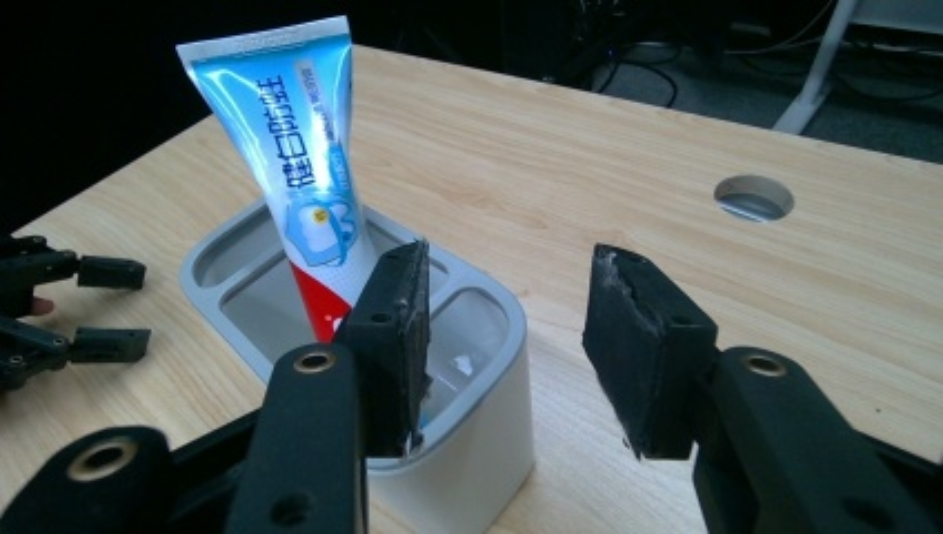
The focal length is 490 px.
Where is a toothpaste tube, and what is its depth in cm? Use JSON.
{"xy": [270, 76], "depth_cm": 16.8}
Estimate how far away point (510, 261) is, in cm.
32.9
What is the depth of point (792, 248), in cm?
30.0
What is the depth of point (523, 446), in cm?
21.2
